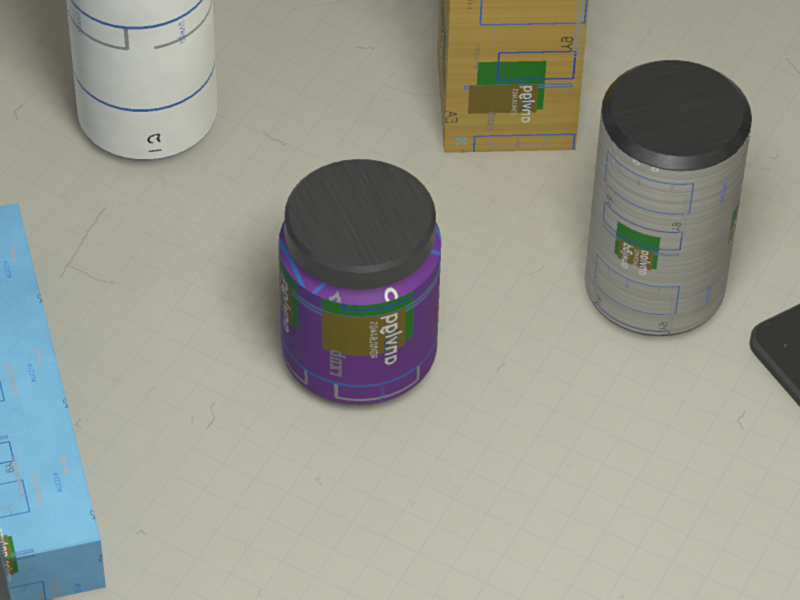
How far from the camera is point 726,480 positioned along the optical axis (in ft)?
4.305

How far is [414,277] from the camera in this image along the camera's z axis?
1281 millimetres

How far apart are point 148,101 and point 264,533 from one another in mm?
227

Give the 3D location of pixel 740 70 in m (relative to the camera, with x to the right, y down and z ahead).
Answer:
(0.170, -0.115, 1.474)

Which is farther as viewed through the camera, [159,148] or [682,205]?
[159,148]

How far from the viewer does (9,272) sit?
1.334m

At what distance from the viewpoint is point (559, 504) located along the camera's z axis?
1.302 m

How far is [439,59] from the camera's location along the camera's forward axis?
145.6 centimetres

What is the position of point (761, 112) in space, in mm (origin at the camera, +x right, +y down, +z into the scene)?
(178, -92, 1456)

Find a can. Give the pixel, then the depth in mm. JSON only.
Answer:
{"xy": [666, 196], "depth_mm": 1285}

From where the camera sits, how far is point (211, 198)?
141.4cm

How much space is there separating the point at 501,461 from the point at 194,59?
0.796 feet

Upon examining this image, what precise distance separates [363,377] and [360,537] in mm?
73

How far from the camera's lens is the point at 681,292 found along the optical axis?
1.336m

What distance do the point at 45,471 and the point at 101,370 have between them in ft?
0.307

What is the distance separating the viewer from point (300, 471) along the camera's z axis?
131.2 cm

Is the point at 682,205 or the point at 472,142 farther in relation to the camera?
the point at 472,142
